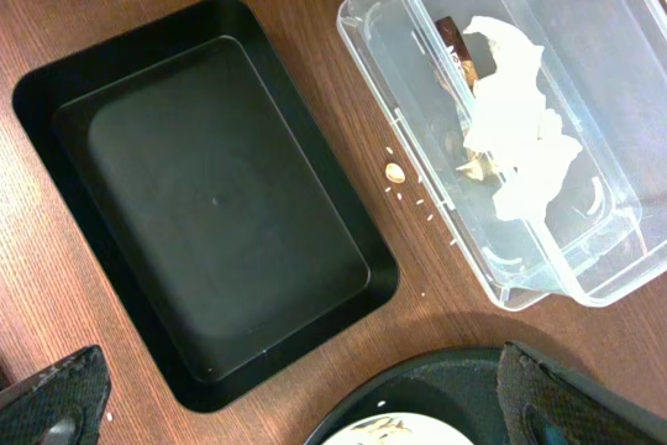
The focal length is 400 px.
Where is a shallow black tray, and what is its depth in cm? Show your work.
Position in the image: (226, 226)
Opposite edges: (120, 36), (299, 355)
Span in the image = √((299 - 120)² + (355 - 36)²) = 366 px
Real span ≈ 28.0 cm
Distance = focal length × real span / span in the image = 400 × 28.0 / 366 = 30.6 cm
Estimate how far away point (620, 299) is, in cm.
39.7
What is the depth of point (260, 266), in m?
0.331
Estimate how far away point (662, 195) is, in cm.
36.5
